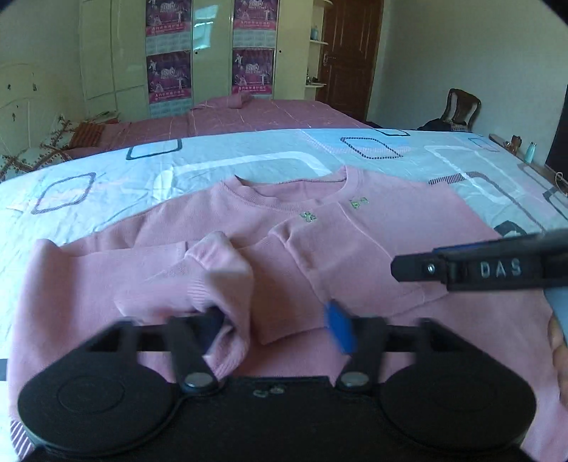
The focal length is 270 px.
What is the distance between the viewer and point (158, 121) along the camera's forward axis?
1.481 m

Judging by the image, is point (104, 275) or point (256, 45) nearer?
point (104, 275)

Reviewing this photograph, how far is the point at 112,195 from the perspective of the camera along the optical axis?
12.00 inches

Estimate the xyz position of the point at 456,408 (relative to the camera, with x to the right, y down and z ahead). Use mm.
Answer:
(42, 39, 41)

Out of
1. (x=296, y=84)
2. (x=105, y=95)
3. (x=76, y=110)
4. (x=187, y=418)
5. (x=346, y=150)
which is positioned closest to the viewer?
(x=187, y=418)

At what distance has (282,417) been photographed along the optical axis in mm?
48

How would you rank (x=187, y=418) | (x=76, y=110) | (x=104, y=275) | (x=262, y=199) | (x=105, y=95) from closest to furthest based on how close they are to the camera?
(x=187, y=418) < (x=104, y=275) < (x=262, y=199) < (x=76, y=110) < (x=105, y=95)

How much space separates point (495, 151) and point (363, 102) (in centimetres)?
292.8

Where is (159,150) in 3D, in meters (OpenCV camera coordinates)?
(-0.207, -0.157, 0.412)

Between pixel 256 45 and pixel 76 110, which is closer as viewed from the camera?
pixel 76 110

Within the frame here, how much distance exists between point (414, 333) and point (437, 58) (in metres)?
3.162

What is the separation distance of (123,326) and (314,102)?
2.007 m

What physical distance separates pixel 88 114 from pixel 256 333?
2500 millimetres

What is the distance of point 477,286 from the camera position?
0.098 meters

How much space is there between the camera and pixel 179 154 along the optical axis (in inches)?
15.77

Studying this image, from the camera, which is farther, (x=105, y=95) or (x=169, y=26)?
(x=105, y=95)

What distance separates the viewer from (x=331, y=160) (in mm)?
411

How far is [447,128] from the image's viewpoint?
177.3 centimetres

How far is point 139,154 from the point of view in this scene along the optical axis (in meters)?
0.403

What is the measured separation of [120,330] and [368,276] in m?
0.193

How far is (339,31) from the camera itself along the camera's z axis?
2323 millimetres

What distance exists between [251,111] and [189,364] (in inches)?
64.78

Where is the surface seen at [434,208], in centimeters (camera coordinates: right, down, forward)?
(21.9, -4.6, 32.1)
